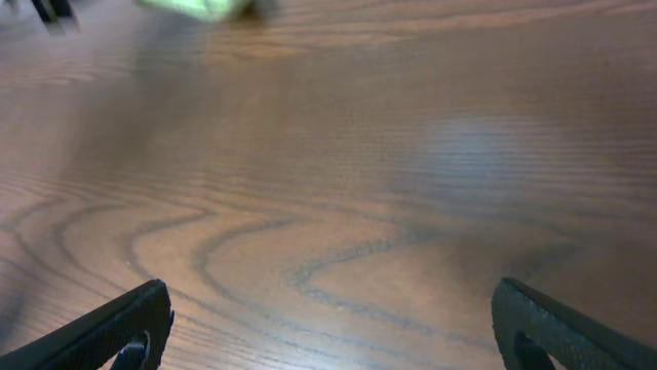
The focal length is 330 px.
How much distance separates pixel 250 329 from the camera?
0.247 m

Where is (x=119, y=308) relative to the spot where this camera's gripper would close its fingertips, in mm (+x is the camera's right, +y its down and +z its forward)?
(-46, -7, -20)

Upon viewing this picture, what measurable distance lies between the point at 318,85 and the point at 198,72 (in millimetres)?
166

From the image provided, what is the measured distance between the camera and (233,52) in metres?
0.383

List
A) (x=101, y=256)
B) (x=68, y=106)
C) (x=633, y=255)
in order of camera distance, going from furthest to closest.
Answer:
(x=68, y=106)
(x=101, y=256)
(x=633, y=255)

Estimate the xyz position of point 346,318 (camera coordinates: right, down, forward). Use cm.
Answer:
(1.4, 9.2, 22.6)

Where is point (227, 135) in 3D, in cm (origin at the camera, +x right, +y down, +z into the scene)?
(-9.9, -4.8, 33.4)

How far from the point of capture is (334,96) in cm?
30.6

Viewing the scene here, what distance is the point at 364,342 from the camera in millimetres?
216

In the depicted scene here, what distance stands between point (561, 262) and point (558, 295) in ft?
0.063

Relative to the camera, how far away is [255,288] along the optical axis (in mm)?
259

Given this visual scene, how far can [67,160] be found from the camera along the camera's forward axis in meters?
0.415

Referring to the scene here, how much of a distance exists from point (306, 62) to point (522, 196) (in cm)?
23.1

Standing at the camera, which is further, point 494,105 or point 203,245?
point 203,245

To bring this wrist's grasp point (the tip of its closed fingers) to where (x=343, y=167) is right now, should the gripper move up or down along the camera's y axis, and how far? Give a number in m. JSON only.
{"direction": "up", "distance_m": 0.048}

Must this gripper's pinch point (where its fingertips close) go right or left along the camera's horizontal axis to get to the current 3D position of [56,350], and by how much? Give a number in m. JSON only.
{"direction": "left", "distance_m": 0.047}

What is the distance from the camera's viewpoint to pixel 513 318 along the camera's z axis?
85 millimetres

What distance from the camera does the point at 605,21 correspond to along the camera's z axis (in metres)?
0.244

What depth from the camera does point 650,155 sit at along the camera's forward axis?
0.202 m

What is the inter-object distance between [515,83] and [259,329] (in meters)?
0.266

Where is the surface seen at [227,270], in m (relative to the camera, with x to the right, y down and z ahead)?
(-0.081, 0.072, 0.273)

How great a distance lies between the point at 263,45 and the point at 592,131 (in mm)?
312

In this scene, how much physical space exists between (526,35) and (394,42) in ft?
0.347

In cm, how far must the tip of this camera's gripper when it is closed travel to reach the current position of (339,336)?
14.6

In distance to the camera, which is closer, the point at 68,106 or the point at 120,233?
the point at 120,233

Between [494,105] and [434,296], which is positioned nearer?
[434,296]

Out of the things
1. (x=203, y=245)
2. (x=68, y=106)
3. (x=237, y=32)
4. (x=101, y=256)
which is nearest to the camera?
(x=203, y=245)
